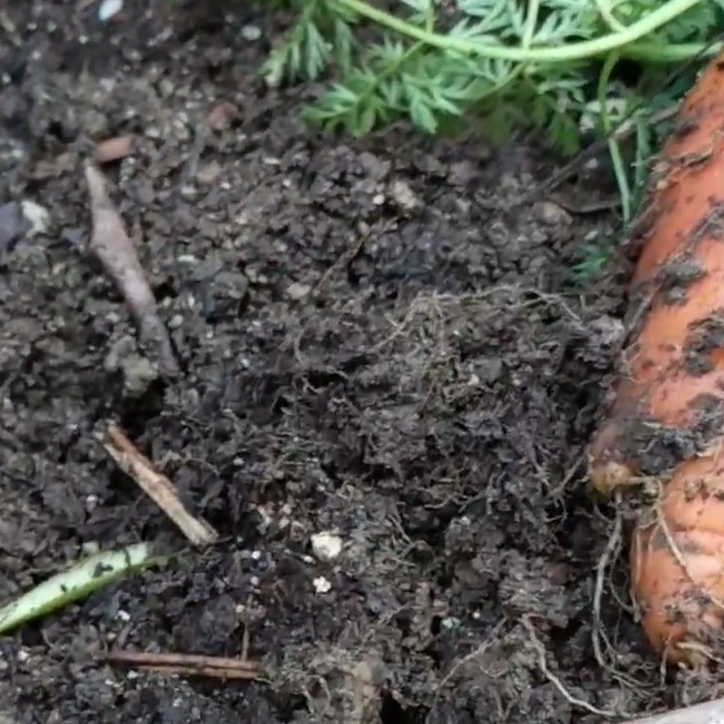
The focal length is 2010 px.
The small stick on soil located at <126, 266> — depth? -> Around 42.1 cm
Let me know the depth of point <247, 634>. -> Around 38.5 cm
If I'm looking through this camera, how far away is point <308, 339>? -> Around 40.4 cm
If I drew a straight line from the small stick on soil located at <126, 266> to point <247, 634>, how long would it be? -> Around 8.8 cm
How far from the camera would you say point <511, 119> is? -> Around 42.8 cm
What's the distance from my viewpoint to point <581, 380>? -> Around 39.6 cm
